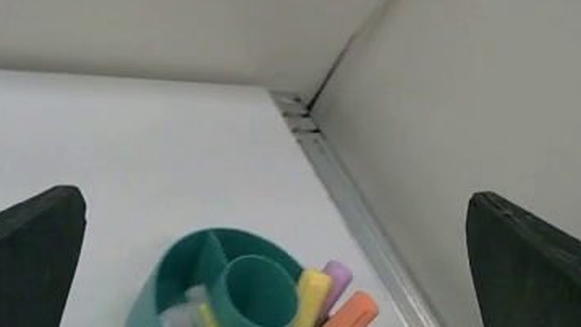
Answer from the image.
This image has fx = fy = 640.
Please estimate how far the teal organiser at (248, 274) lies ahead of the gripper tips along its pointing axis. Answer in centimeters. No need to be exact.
14 centimeters
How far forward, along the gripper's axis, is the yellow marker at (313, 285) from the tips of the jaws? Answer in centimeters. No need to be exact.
13 centimeters
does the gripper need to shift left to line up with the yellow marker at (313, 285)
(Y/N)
N
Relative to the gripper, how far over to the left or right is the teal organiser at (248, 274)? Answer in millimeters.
left by 30 millimeters
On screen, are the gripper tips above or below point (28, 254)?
above
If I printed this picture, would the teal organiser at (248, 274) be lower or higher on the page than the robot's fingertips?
lower
